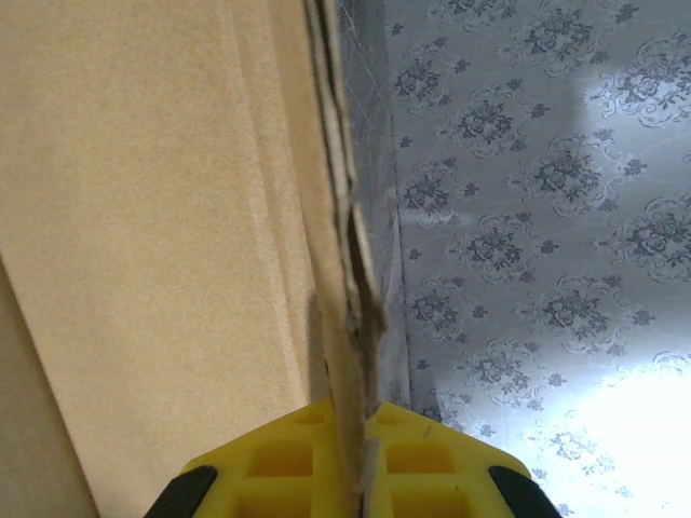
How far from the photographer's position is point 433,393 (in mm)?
436

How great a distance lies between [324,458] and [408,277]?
0.38 meters

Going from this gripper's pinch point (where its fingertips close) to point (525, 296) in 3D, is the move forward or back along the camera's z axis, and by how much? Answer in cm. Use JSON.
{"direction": "forward", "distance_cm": 28.1}

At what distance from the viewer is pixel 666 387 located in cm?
31.7

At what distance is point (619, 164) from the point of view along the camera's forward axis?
0.33 metres

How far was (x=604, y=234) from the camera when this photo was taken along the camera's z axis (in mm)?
334

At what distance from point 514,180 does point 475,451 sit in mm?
346

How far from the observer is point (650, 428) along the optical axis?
0.33 m

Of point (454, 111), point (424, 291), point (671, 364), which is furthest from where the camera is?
point (424, 291)

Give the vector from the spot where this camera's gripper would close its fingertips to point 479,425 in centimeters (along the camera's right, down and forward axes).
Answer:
(12.9, 12.7, 31.6)

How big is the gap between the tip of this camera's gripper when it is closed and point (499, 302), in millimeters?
327

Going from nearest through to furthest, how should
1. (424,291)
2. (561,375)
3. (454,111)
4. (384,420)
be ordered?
1. (384,420)
2. (561,375)
3. (454,111)
4. (424,291)

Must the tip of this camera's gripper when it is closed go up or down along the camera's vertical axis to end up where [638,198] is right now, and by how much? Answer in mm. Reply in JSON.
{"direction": "up", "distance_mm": 82}

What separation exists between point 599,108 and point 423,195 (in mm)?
165

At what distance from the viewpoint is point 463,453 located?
0.07 meters

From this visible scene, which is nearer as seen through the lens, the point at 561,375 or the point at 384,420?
the point at 384,420

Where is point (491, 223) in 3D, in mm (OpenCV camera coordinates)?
(133, -33, 388)

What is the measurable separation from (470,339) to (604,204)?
0.546ft

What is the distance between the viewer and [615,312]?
0.33 metres

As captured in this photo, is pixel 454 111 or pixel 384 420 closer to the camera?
pixel 384 420

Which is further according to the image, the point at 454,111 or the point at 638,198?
the point at 454,111

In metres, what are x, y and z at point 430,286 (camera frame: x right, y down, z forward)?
(0.085, 0.027, 0.430)

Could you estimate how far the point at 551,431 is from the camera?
36.9 centimetres

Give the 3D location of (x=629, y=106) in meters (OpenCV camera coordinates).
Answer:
(0.216, -0.117, 0.318)

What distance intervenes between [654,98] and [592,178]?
0.07 meters

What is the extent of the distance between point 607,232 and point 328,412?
332 mm

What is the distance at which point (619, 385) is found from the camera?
0.34 metres
